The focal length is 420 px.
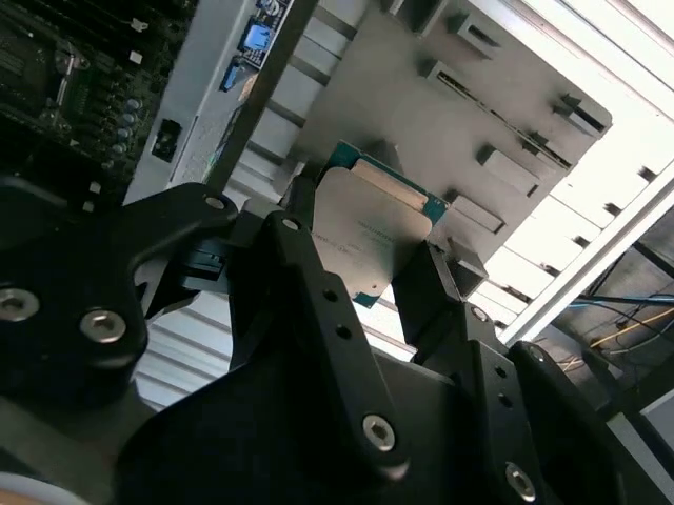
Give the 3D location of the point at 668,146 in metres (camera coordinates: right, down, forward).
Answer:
(0.289, -0.090, 0.358)

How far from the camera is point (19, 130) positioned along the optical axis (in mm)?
338

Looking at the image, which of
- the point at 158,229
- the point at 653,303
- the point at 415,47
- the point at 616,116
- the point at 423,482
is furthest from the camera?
the point at 653,303

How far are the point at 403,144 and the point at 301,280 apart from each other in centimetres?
28.9

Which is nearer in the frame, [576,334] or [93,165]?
[93,165]

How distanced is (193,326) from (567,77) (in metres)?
0.424

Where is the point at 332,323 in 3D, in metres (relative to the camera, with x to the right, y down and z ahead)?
(-0.001, 0.014, 0.078)

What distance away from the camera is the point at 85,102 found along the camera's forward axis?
328mm

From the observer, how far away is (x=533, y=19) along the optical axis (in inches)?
12.21

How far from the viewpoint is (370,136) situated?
350mm

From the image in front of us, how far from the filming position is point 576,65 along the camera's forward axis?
1.068 feet

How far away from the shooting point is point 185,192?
0.102 metres

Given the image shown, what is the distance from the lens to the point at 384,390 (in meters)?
0.069

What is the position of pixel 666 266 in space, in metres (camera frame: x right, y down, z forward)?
(0.997, 0.049, 1.242)

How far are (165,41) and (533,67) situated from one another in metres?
0.281

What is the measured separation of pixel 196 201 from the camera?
3.98 inches

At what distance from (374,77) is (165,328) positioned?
0.336 meters

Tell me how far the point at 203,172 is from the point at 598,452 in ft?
0.911

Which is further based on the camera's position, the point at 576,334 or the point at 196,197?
the point at 576,334

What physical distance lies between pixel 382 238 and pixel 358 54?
0.228 metres

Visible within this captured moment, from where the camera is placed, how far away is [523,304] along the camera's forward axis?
0.437 meters

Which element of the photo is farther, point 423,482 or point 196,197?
point 196,197

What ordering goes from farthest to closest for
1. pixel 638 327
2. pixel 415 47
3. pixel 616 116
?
pixel 638 327 > pixel 616 116 > pixel 415 47
